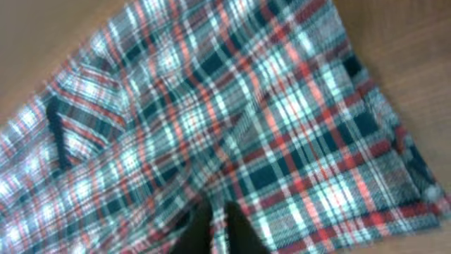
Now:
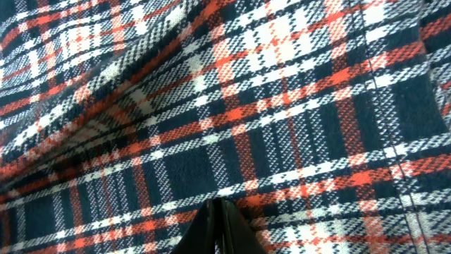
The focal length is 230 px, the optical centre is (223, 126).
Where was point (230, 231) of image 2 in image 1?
on the gripper
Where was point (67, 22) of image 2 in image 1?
[184, 109]
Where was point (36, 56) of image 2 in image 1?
[170, 129]
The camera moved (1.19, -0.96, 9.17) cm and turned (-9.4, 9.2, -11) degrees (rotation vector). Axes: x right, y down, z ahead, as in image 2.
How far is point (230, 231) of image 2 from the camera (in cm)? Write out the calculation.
In image 1: it moves with the camera, so can't triangulate
Depth: about 6.6 cm
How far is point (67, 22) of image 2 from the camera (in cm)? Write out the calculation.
In image 1: (184, 109)
Lens distortion: small
Without the rotation = (184, 109) rotated by (9.4, -9.2, 11) degrees = (151, 57)
Parallax in x = 151 - 67 = 84 px
Pixels from centre = 151 - 223 = -72 px
Depth = (focal length * move right - pixels from centre * move ahead) / parallax = (230 * 1.19 - (-72) * 9.17) / 84 = (273.7 - (-660.24)) / 84 = 933.94 / 84 = 11.1 cm
